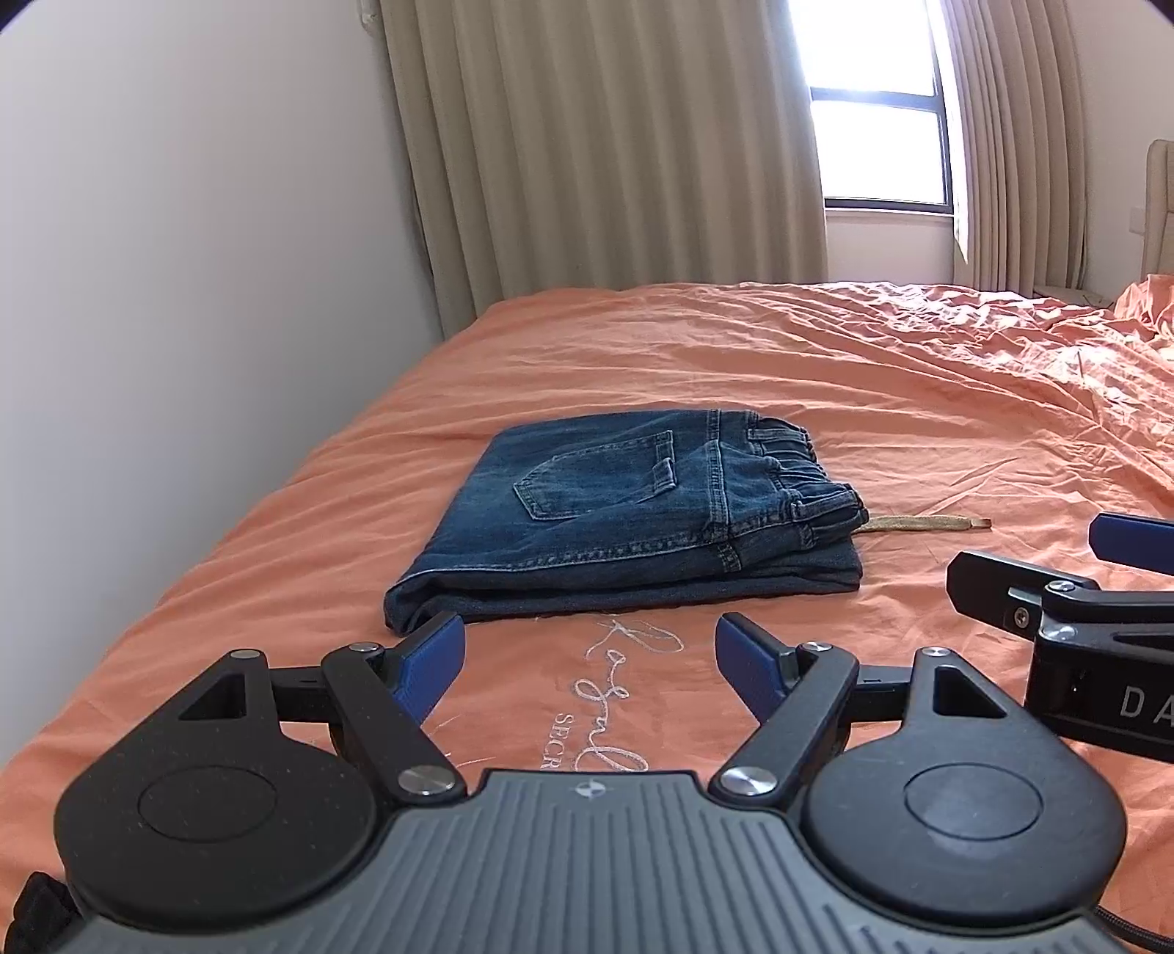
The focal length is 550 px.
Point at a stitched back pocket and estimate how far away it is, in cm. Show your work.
Position in the image: (569, 485)
Edge pixels: (517, 496), (674, 462)
Size in the image = √((674 - 517)² + (496 - 462)²) = 161 px
Real size ≈ 13.6 cm
Depth = focal length · real size / size in the image = 550 · 13.6 / 161 = 46.5 cm
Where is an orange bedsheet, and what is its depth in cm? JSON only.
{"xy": [1029, 415], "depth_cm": 53.1}
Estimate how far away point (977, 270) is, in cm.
146.5
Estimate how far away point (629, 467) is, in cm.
49.1
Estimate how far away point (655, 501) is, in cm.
39.9
